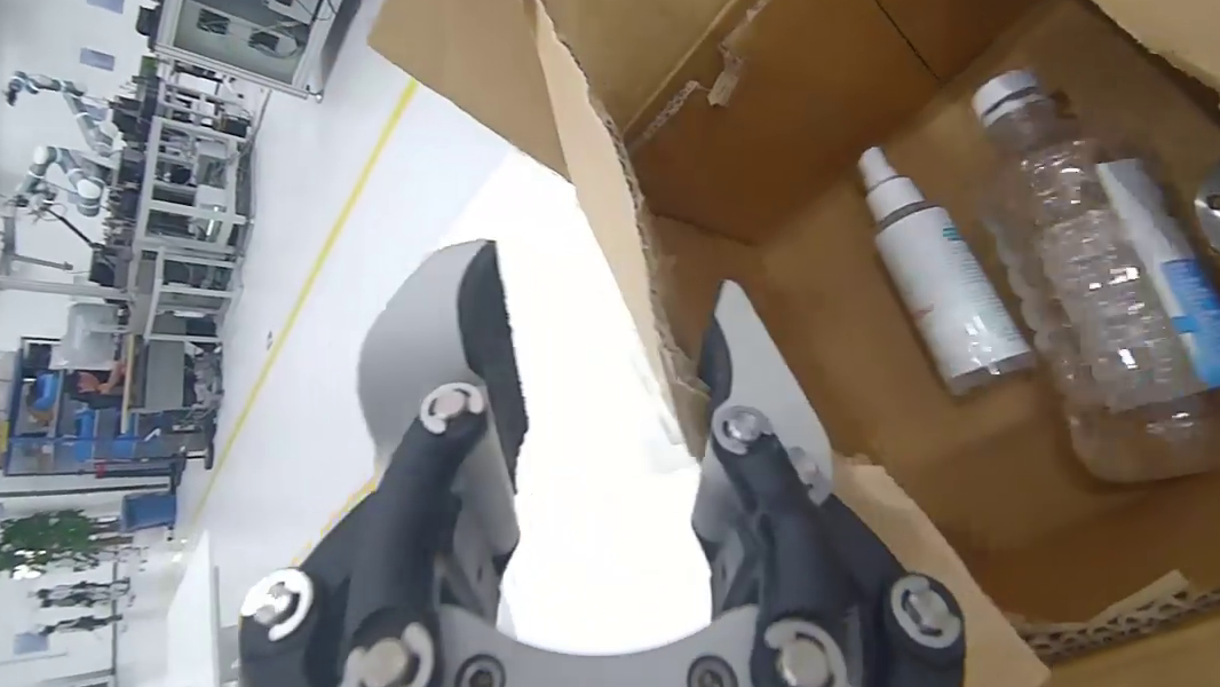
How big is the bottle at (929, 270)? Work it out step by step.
True size ≈ 13.8 cm
Opposite edges: (861, 158), (994, 376)
Size in pixels = sqrt((994 - 861)^2 + (376 - 158)^2) = 255 px
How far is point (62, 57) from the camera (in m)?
4.049
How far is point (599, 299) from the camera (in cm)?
49.9
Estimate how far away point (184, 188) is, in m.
3.940
